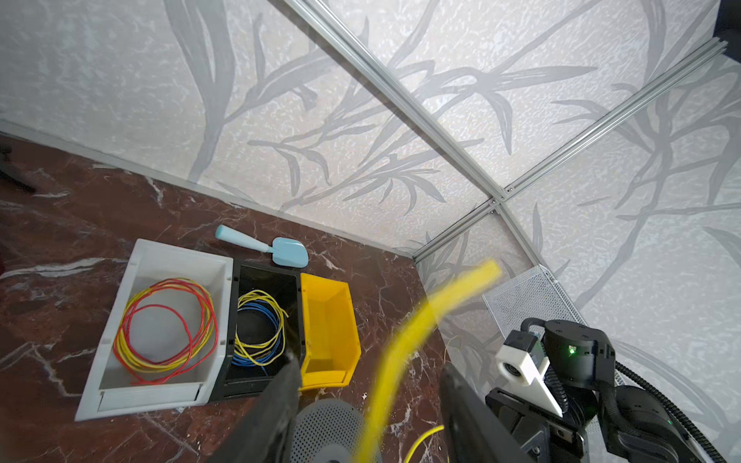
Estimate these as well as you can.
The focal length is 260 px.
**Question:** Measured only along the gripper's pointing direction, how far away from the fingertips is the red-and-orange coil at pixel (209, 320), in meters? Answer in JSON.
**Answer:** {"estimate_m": 0.206}

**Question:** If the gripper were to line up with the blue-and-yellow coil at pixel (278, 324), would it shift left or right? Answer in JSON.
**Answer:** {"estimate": "left"}

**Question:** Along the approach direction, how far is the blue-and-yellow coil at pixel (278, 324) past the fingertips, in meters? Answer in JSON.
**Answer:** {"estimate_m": 0.292}

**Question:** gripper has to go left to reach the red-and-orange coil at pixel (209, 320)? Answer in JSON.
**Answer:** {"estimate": true}

